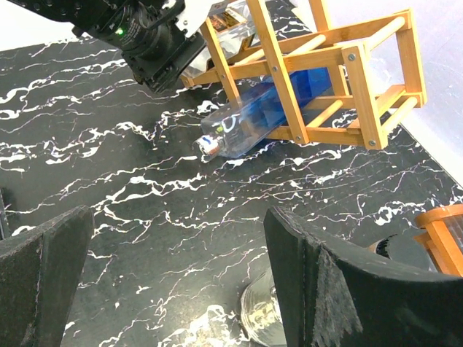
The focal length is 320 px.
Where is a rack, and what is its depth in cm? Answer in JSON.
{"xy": [333, 48], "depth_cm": 35.0}
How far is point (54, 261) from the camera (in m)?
0.106
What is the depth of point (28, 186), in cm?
45.5
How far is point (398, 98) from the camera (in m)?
0.424
